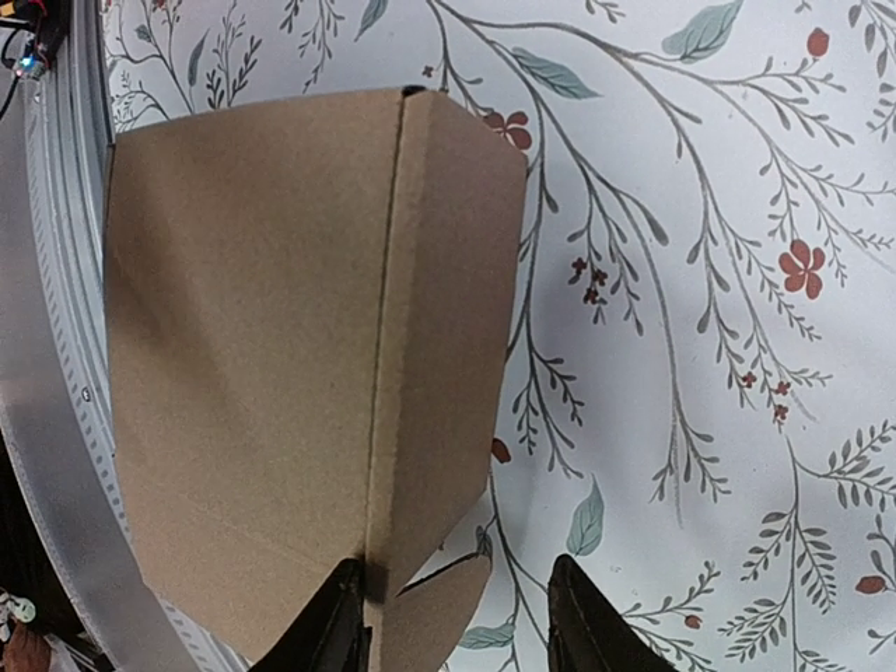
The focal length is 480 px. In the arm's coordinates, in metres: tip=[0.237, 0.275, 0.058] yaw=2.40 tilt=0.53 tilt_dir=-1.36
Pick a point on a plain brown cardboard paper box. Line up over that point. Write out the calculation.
Plain brown cardboard paper box: at (312, 251)
Spot straight below the gripper: (526, 486)
Gap right in the image: about -0.020 m
Gap up in the image: about 0.068 m
Image right, in the arm's axes = (cos(yaw), sin(yaw)) = (cos(2.40), sin(2.40)) = (-0.737, 0.675)
Image up, in the arm's axes = (-sin(yaw), cos(yaw)) = (-0.675, -0.737)
Move = gap right * image right + gap up * image up = -0.020 * (-0.737, 0.675) + 0.068 * (-0.675, -0.737) = (-0.031, -0.064) m
New position = tip + move = (0.237, 0.275) + (-0.031, -0.064) = (0.206, 0.211) m
Length of the move = sqrt((-0.031)^2 + (-0.064)^2) = 0.071 m
Lined up before moving (within 0.02 m)? 0.071 >= 0.02, so no
